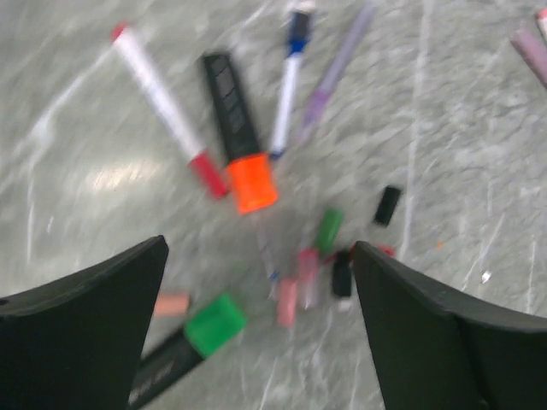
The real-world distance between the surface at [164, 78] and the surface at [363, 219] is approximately 17.1 centimetres.
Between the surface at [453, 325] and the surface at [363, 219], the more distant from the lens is the surface at [363, 219].
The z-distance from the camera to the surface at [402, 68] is 25.8 centimetres.
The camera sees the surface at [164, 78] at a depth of 22.0 centimetres.
